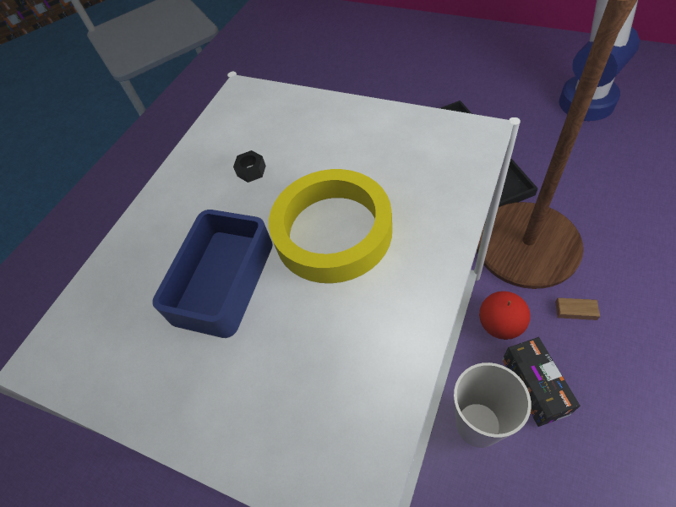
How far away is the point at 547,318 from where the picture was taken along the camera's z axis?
65.1 centimetres

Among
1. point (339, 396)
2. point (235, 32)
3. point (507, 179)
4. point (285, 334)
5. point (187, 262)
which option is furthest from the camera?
point (235, 32)

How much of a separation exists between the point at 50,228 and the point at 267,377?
718mm

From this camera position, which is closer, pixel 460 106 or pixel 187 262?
pixel 187 262

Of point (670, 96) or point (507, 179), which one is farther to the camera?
point (670, 96)

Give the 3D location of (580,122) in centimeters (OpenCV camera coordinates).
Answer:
(26.1, -14.1, 50.7)

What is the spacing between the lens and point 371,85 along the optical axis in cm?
97.1

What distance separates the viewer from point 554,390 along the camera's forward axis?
0.56m

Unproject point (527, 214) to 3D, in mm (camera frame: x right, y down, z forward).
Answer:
(296, -61, 733)

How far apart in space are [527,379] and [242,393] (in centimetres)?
37.8

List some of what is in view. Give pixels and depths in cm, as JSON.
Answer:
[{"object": "tray", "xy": [215, 273], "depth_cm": 39.2}, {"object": "block", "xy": [577, 308], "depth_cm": 63.9}, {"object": "nut", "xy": [248, 161], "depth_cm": 45.6}]

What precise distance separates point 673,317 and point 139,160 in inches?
36.79

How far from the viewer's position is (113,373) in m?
0.36

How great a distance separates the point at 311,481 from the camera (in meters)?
0.30

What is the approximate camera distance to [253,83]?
0.53m

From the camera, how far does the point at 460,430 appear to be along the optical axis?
54.7 cm

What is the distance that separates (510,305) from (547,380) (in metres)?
0.10

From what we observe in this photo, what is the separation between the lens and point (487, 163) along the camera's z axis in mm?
426
